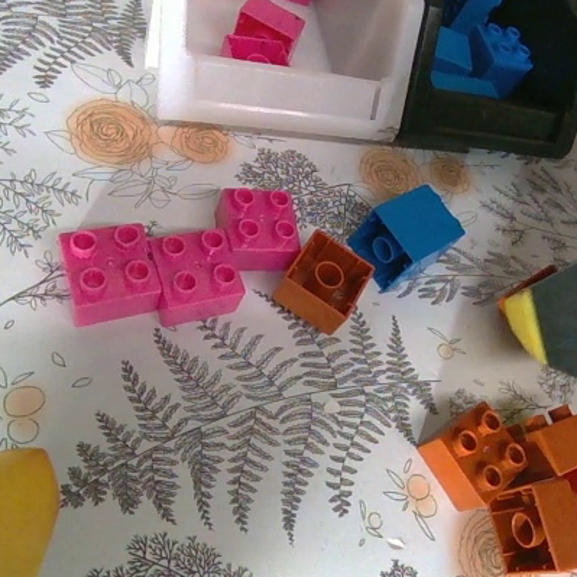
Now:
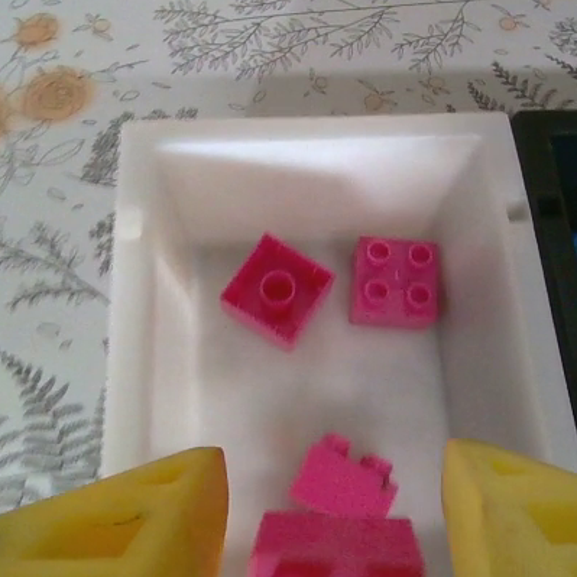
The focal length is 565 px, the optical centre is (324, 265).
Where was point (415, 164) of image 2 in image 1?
out of view
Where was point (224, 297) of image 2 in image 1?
out of view
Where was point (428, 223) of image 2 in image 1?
out of view
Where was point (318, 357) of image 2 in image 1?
[243, 1]
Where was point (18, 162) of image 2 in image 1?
out of view
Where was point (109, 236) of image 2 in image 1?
out of view
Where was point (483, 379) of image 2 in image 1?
out of view
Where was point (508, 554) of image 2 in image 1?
on the gripper
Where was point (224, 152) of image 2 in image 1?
out of view
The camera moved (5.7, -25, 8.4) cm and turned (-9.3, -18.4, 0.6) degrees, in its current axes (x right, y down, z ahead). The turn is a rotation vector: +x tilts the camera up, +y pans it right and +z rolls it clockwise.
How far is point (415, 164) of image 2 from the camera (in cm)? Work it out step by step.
In image 1: out of view, so can't triangulate
Depth ≈ 18.4 cm
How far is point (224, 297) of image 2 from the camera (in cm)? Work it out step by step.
In image 1: out of view, so can't triangulate
Depth ≈ 20.6 cm
